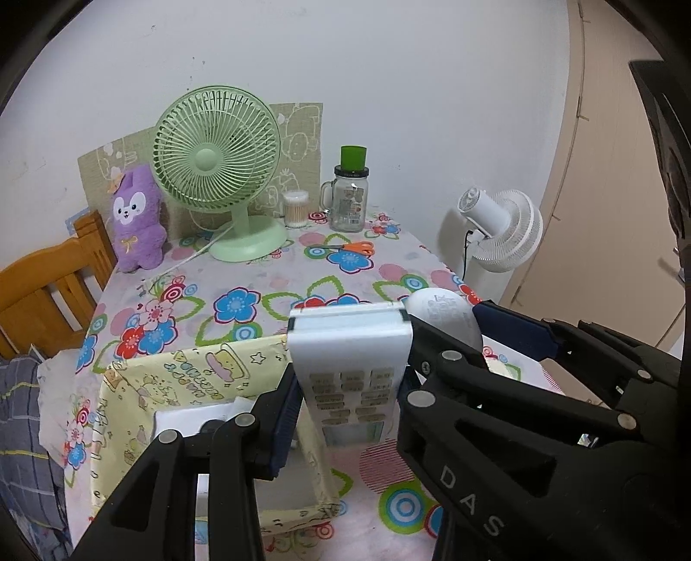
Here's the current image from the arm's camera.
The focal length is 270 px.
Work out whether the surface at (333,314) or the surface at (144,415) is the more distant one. the surface at (144,415)
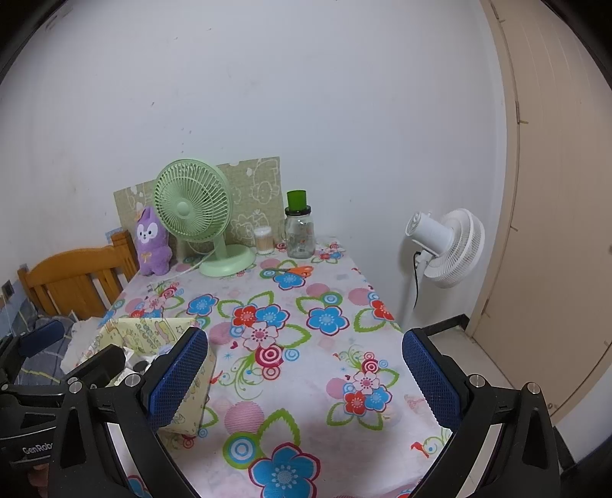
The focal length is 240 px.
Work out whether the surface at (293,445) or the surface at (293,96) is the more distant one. the surface at (293,96)
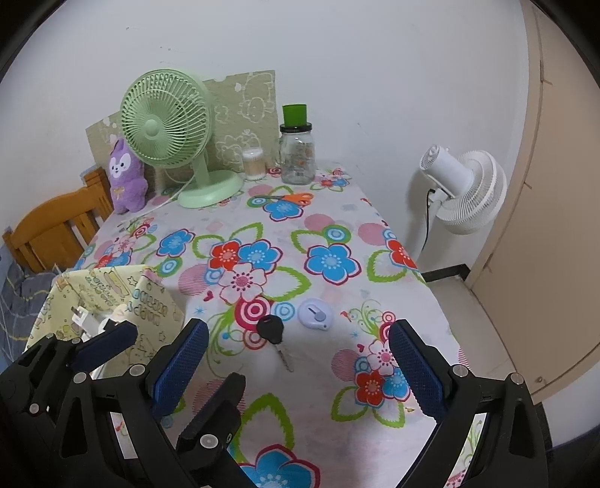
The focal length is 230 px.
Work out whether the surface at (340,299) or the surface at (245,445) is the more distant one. the surface at (340,299)
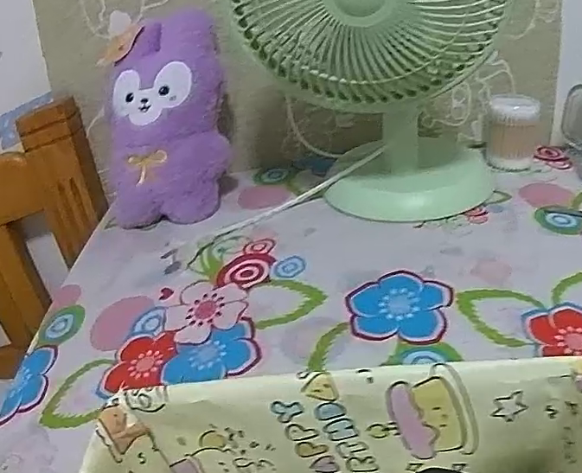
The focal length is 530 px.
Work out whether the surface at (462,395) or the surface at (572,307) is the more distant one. the surface at (572,307)
